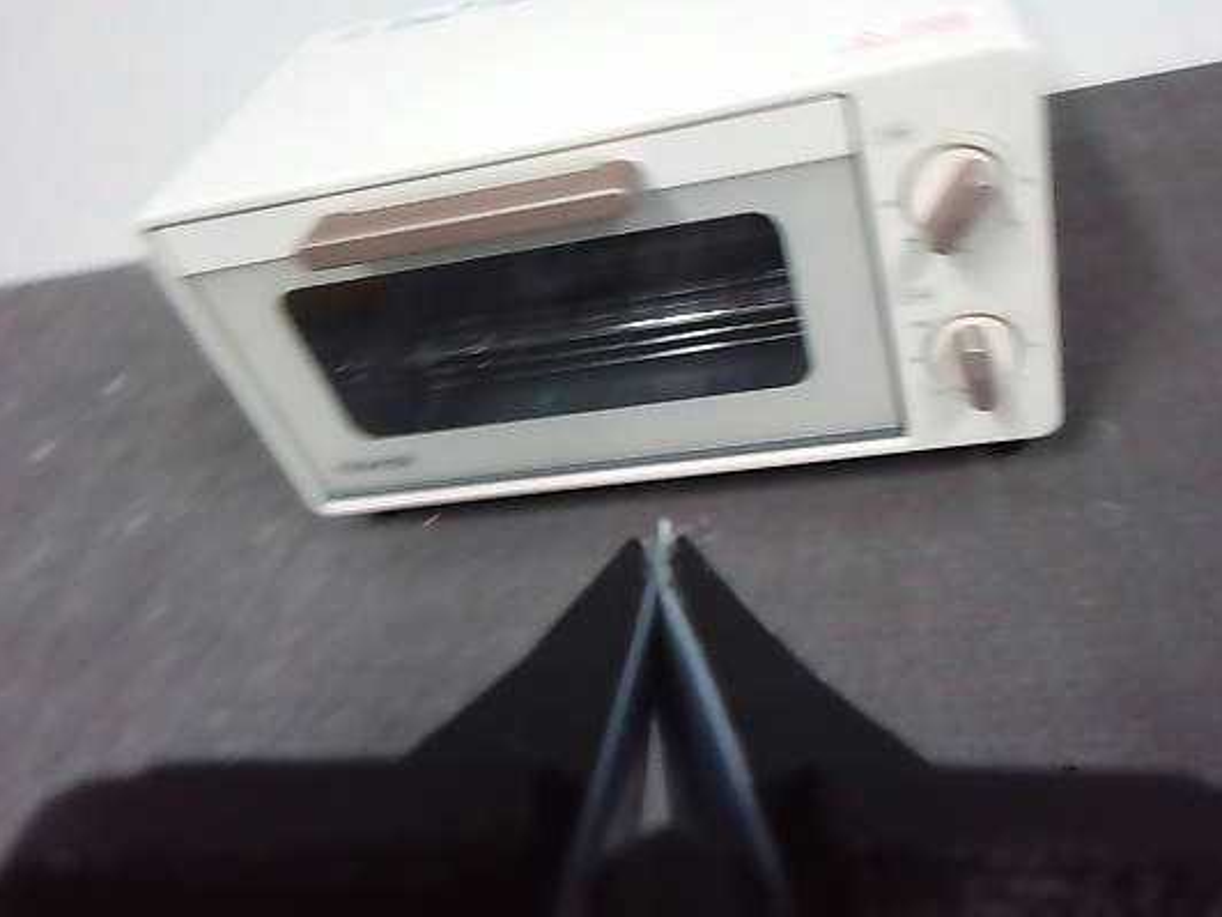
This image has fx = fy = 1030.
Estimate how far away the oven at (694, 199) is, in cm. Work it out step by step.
Actual span ≈ 36.1 cm
Edges: (151, 260), (1048, 161)
Span in the image = √((1048 - 151)² + (260 - 161)²) = 902 px
Distance from the camera = focal length · actual span / span in the image = 1030 · 36.1 / 902 = 41.2 cm
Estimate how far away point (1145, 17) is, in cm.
71.0
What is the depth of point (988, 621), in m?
0.413
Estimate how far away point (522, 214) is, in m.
0.380
